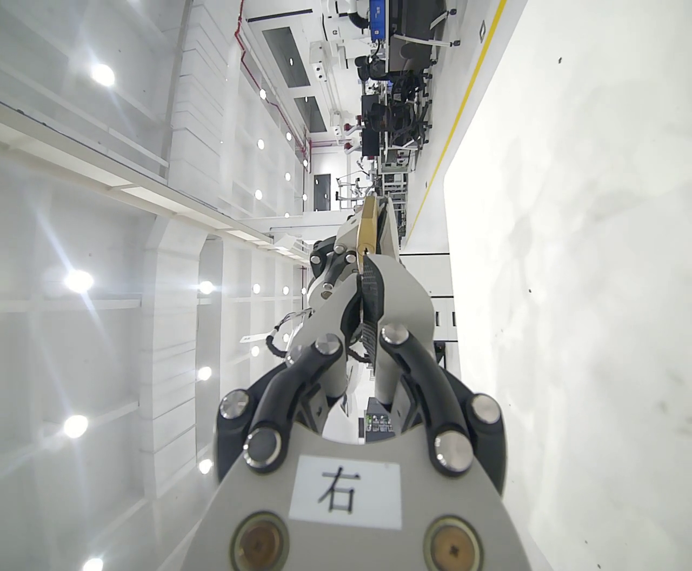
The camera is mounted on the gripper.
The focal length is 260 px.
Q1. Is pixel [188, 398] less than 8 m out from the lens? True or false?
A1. true

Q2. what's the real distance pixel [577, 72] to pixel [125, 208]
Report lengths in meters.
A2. 4.07 m

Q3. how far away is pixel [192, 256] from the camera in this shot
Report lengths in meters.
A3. 3.70 m

